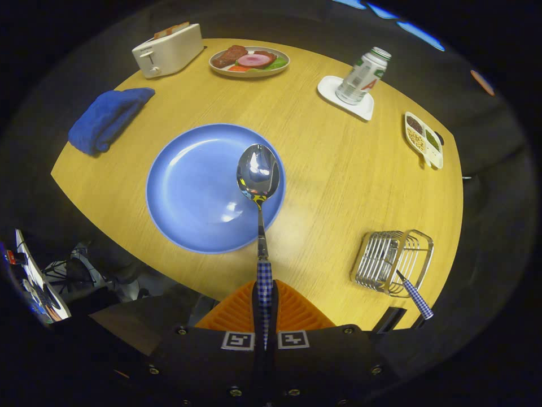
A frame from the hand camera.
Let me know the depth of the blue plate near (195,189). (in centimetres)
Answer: around 26.3cm
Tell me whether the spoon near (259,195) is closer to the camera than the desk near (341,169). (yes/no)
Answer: yes
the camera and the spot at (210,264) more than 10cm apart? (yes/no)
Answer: yes
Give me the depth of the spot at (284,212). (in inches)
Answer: around 10.9in
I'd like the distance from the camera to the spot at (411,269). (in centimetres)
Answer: around 26.7cm
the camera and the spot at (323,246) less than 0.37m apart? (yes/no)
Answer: yes
